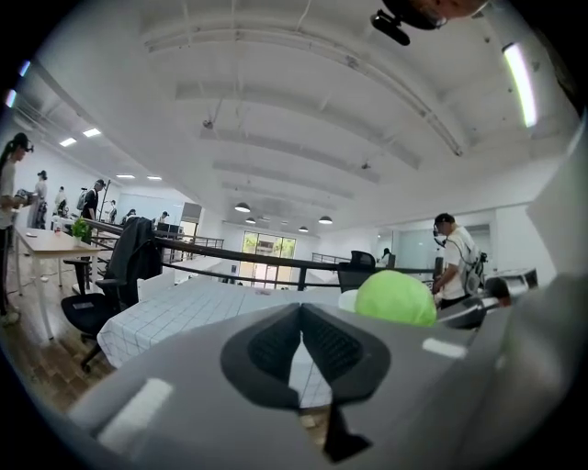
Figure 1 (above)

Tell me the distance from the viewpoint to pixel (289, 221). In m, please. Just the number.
6.84

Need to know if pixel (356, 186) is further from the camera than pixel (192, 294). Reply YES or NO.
YES

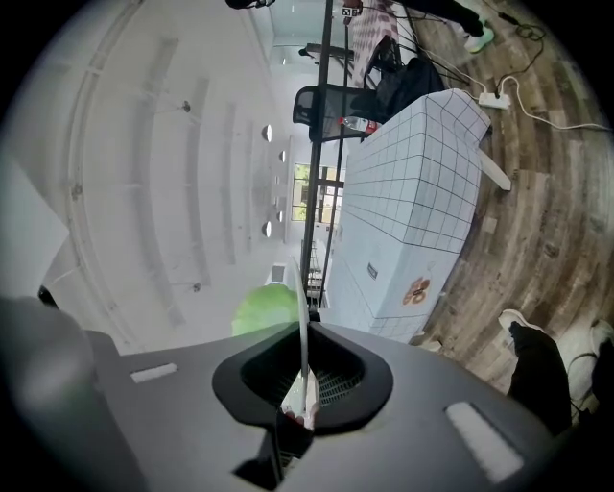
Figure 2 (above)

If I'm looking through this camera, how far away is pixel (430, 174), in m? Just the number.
0.30

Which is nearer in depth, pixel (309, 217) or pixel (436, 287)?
pixel (436, 287)

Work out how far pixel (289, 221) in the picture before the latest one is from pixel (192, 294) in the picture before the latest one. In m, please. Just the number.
6.25

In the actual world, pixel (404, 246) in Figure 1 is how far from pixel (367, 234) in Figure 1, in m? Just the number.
1.66

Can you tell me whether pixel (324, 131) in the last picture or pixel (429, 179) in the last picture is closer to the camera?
pixel (429, 179) in the last picture

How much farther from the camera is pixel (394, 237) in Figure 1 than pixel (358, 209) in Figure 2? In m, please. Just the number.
4.19

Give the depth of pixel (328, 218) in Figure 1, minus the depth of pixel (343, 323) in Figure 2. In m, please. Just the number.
4.19

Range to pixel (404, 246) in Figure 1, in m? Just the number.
4.69

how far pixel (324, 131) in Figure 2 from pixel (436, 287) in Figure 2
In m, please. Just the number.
1.09

